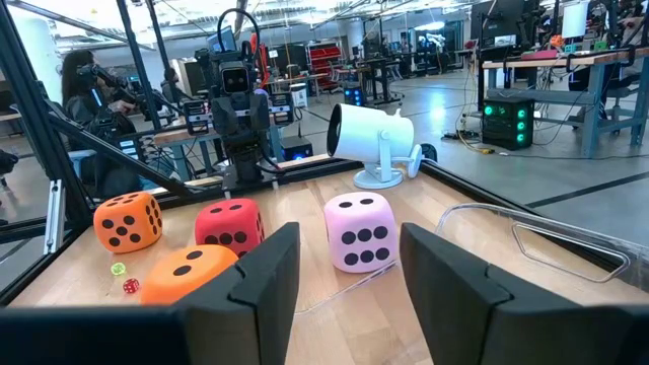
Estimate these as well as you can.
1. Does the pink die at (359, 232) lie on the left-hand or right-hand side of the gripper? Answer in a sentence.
With respect to the fingers, the pink die at (359, 232) is located on the right.
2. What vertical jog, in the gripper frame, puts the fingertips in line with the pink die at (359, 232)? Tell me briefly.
The gripper should go 13.8 centimeters down.
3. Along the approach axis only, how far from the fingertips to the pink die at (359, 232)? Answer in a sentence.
The fingertips would draw even with the pink die at (359, 232) after a forward move of 24.4 centimeters.
